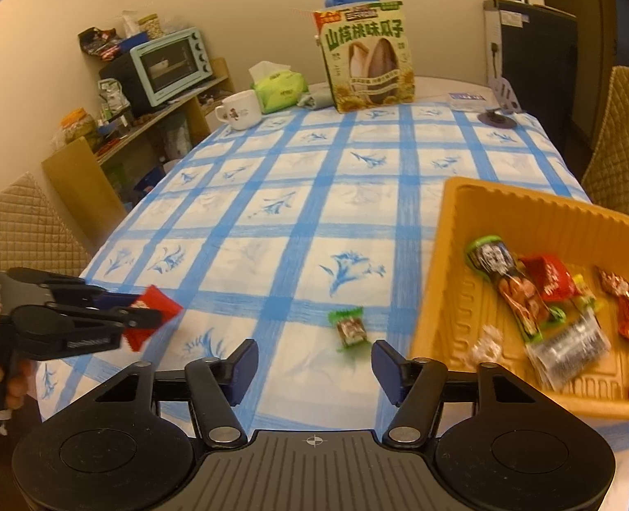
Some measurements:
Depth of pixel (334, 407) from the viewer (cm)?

21.1

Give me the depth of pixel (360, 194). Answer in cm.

39.7

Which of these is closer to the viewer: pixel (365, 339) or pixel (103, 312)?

pixel (103, 312)

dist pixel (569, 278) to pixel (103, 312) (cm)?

38.5

